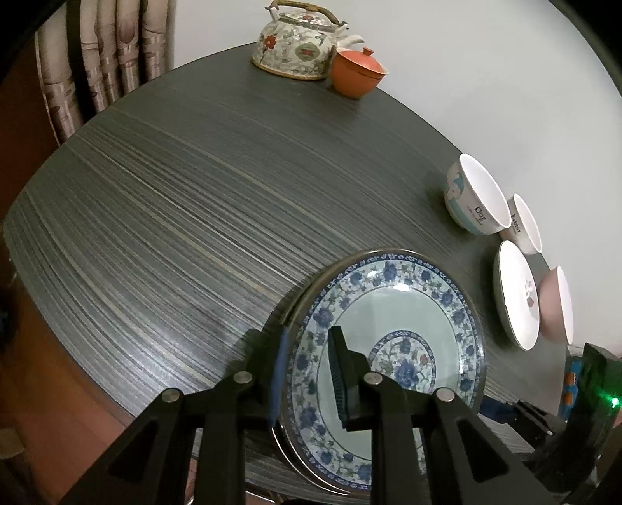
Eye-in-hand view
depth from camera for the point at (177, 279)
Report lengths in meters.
Roughly 0.156 meters
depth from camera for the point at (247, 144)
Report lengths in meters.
Roughly 0.218 meters
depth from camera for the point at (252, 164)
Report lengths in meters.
Roughly 0.210 meters
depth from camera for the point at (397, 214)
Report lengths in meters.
Roughly 0.250 meters
